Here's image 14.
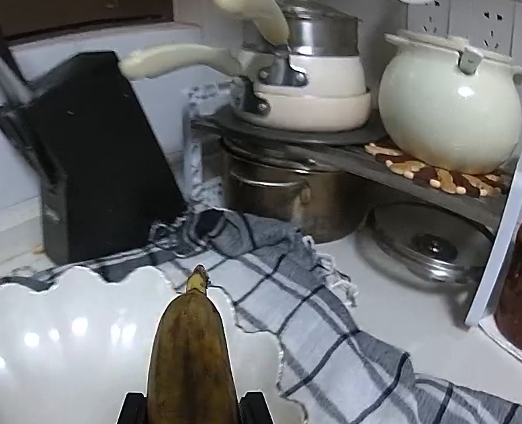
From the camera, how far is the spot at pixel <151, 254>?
44.3 cm.
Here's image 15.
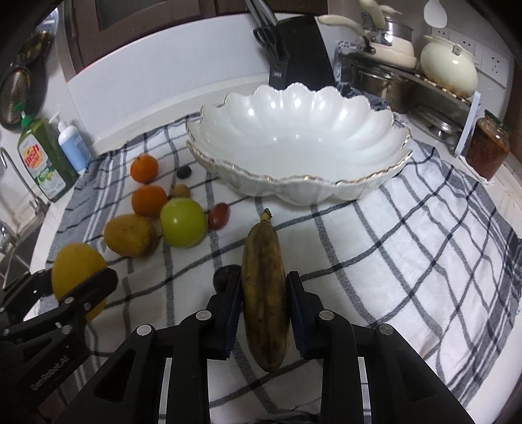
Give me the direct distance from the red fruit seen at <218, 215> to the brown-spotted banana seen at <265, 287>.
11.5 cm.
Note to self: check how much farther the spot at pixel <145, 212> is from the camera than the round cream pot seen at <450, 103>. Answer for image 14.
9.6 cm.
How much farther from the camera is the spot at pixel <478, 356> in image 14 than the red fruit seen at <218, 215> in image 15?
15.0 cm.
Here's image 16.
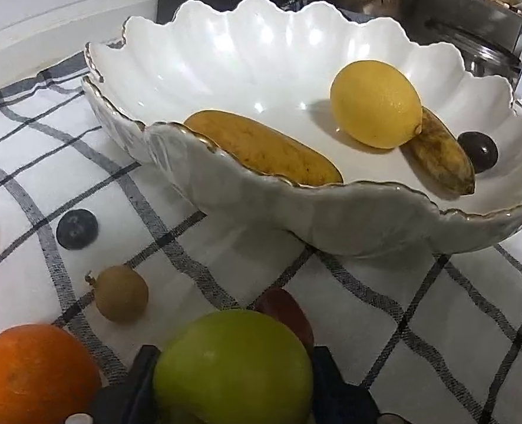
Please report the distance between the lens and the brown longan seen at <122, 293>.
12.8 cm.
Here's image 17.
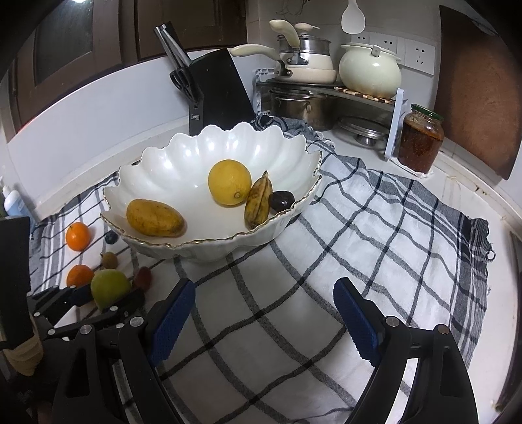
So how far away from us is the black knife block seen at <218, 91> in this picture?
37.5 cm.
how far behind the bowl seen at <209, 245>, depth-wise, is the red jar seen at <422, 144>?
16.2 cm.
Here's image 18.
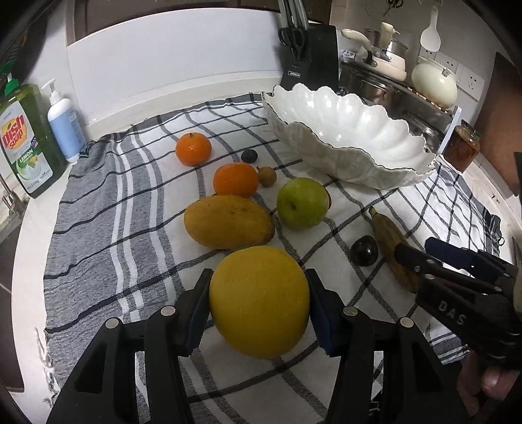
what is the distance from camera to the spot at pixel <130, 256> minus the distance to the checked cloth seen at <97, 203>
-3.7 cm.
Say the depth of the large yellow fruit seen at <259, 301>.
8.1 cm.
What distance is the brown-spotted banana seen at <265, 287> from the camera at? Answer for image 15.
10.0 cm.
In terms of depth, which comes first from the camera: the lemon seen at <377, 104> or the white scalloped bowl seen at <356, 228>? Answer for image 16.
The white scalloped bowl.
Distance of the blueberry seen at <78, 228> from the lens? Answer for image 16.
15.7 cm.
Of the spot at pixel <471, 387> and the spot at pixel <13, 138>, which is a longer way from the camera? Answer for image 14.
The spot at pixel <13, 138>.
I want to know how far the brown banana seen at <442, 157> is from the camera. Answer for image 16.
19.3 cm.
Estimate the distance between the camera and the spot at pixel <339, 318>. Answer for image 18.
6.9 cm.
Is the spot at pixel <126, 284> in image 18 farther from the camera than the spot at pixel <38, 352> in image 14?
Nope.
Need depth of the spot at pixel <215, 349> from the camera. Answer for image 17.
14.2 cm.
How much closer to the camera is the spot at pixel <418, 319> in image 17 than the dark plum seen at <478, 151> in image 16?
5.9 cm.
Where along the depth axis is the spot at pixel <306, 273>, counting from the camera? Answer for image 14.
42.0 cm.
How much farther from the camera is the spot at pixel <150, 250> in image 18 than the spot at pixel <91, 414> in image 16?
9.7 cm.
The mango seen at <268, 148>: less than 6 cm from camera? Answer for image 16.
Nope.
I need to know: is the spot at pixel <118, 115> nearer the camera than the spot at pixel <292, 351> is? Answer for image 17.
Nope.
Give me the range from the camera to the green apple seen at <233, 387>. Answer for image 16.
8.2 cm.
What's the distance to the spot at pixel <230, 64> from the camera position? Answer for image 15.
38.6 cm.
